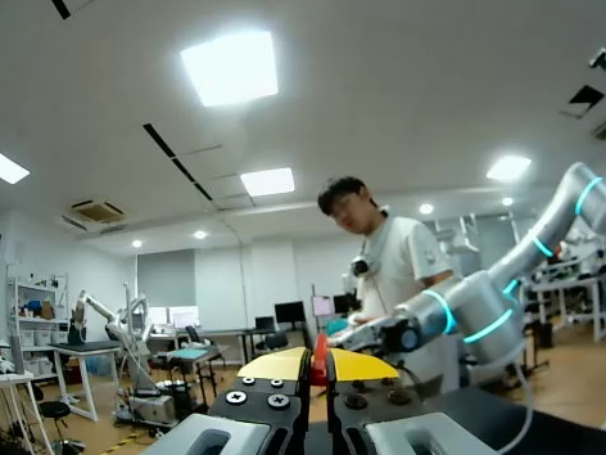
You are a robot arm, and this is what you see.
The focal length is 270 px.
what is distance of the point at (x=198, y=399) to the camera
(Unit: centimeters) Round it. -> 246 cm, roughly.
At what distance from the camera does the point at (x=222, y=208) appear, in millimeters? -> 3826 mm or so.
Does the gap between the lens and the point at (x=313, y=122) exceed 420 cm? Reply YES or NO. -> NO
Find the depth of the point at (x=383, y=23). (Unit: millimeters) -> I'd estimate 1303 mm.
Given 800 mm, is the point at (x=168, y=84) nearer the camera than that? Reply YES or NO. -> NO
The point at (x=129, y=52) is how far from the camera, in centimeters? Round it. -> About 119 cm from the camera.
